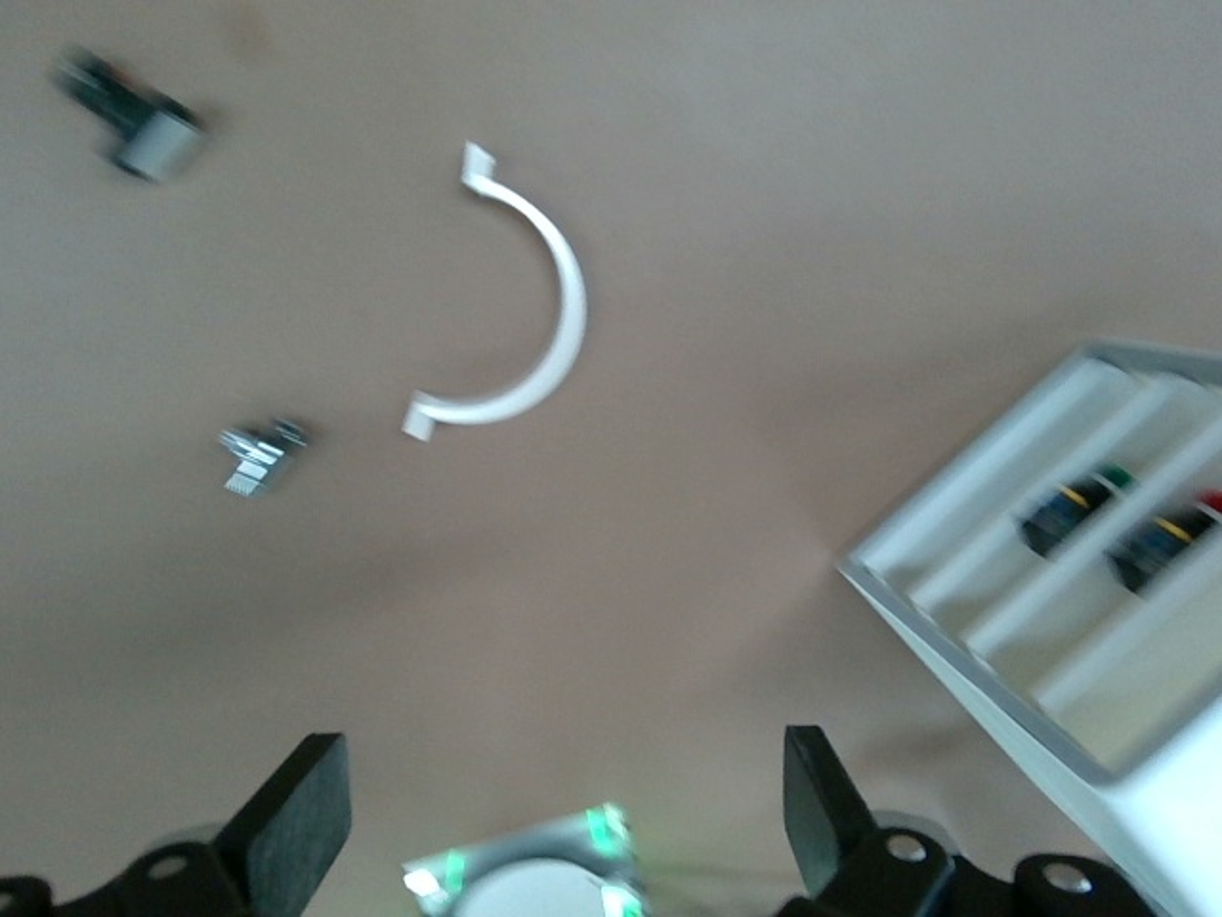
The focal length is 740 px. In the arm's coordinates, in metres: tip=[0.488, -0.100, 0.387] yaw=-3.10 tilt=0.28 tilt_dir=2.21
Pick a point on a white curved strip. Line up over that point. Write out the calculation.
White curved strip: pixel (516, 400)
Going straight down, the gripper lands at: (516, 392)
Gap right in the image ~ 0.000 m
Gap up in the image ~ -0.005 m
Image right, in the arm's axes = (cos(yaw), sin(yaw)) = (cos(-3.10), sin(-3.10)) = (-0.999, -0.042)
Image up, in the arm's axes = (-sin(yaw), cos(yaw)) = (0.042, -0.999)
Move = gap right * image right + gap up * image up = 0.000 * (-0.999, -0.042) + (-0.005) * (0.042, -0.999) = (0.000, 0.005) m
Target = tip + move = (0.488, -0.100) + (0.000, 0.005) = (0.488, -0.095) m
Length of the move = sqrt(0.000**2 + 0.005**2) = 0.005 m
Lined up before moving (within 0.02 m)? 0.005 < 0.02, so yes
